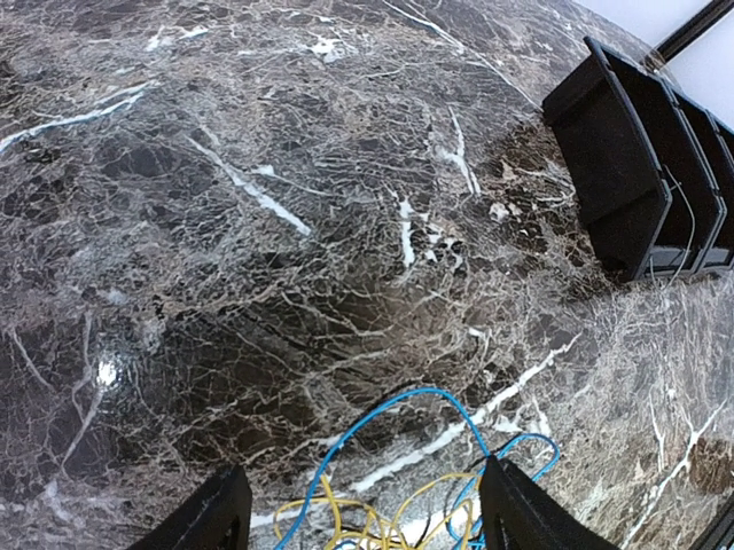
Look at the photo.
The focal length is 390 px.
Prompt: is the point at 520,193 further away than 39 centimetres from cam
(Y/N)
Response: N

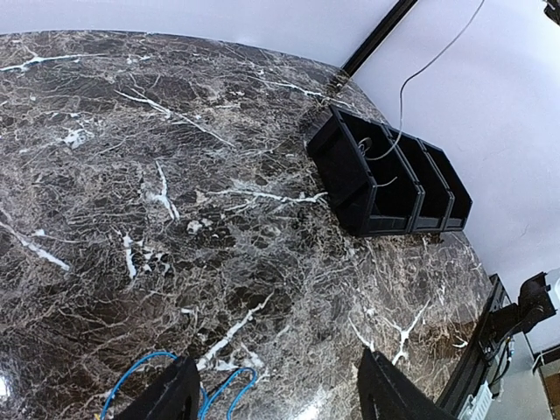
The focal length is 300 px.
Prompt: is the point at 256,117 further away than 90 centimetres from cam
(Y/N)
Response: N

